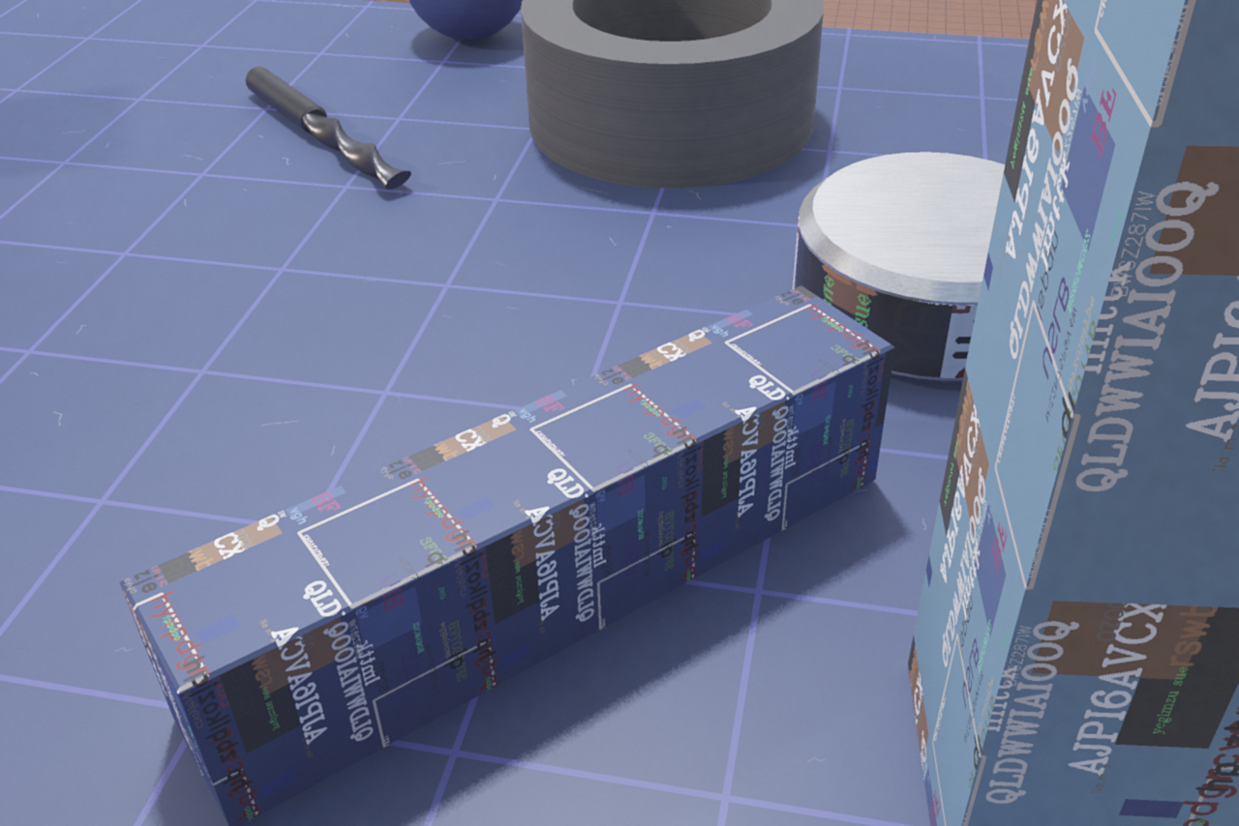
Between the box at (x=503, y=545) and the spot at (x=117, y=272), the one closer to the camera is the box at (x=503, y=545).
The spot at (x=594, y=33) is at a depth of 44.7 cm.
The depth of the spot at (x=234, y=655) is 22.8 cm.
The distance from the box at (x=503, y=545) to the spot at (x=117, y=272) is 23.2 cm.
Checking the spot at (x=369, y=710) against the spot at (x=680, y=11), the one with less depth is the spot at (x=369, y=710).
